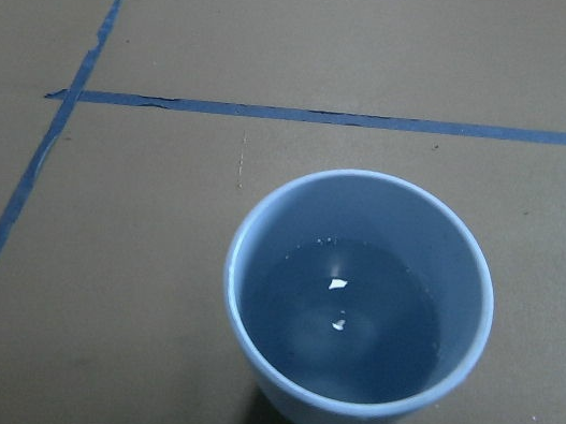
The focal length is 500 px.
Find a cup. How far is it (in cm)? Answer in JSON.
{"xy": [358, 292], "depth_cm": 21.4}
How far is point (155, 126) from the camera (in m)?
0.319
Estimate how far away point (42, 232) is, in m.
0.274
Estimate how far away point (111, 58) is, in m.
0.356
